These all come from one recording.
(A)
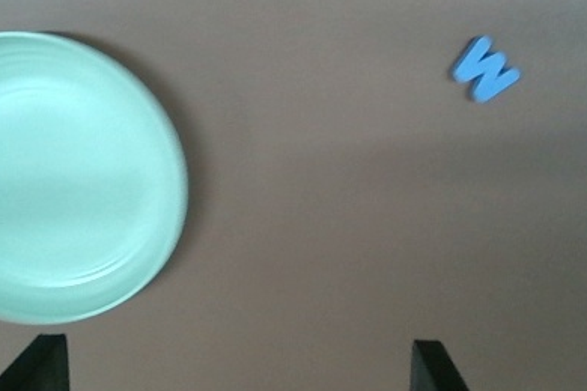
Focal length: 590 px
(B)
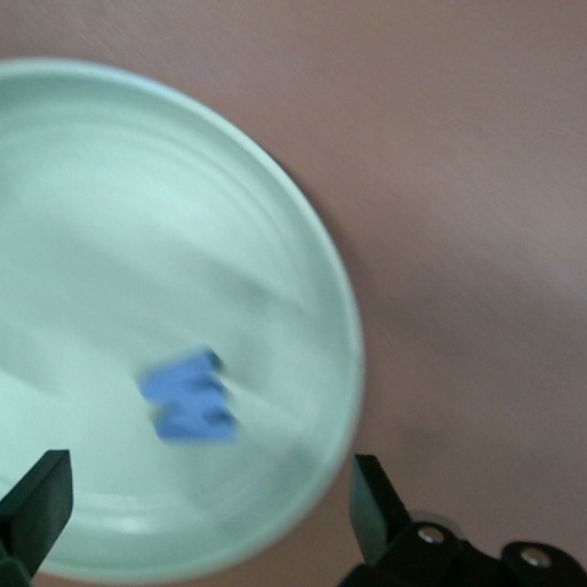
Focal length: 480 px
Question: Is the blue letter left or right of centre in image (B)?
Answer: left

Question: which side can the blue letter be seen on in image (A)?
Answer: right

